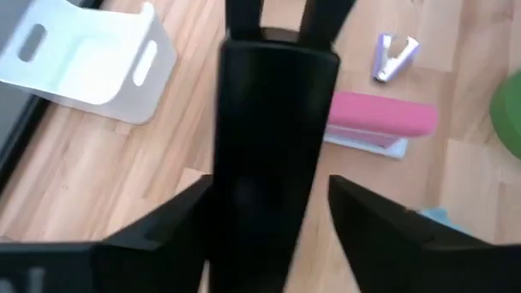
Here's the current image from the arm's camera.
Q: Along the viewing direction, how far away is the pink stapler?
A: Roughly 237 mm.
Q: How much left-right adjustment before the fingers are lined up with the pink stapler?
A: Maybe 96 mm to the right.
